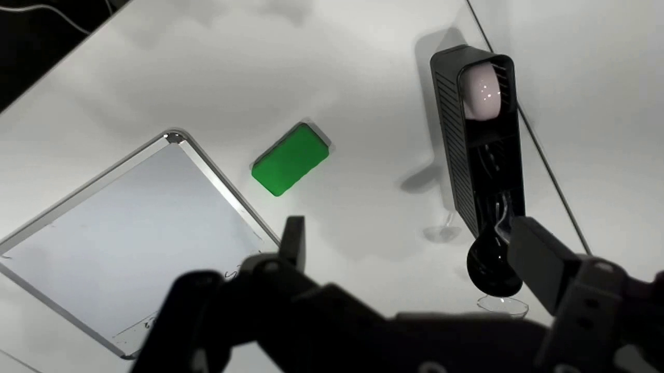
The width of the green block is 62 millimetres.
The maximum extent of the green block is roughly 114 millimetres.
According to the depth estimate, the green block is 527 millimetres from the camera.
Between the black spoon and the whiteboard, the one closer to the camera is the black spoon.
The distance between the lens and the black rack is 502 millimetres.
